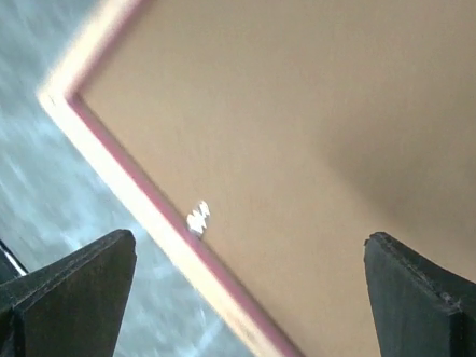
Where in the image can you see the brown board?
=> 448,88
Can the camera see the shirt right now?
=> no
